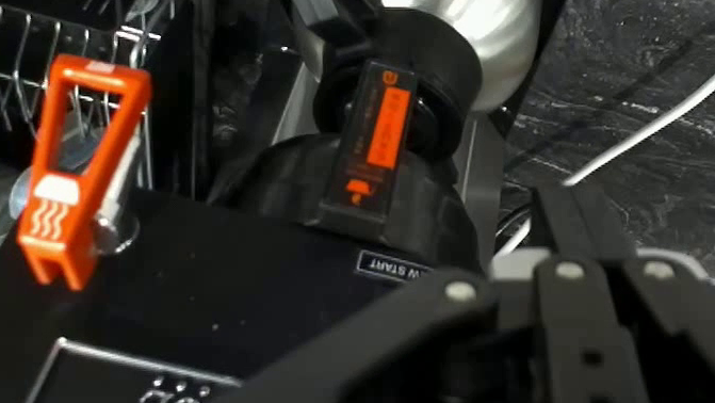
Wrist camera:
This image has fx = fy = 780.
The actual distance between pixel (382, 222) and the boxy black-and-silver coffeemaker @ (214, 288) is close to 6.2 cm.
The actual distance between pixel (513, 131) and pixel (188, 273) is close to 50.0 cm.
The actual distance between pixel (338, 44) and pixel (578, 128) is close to 32.3 cm.
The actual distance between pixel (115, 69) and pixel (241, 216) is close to 7.4 cm.
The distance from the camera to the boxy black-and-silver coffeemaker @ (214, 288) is 26.7 cm.
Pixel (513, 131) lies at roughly 71.8 cm from the camera.
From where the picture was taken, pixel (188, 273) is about 26.9 cm away.
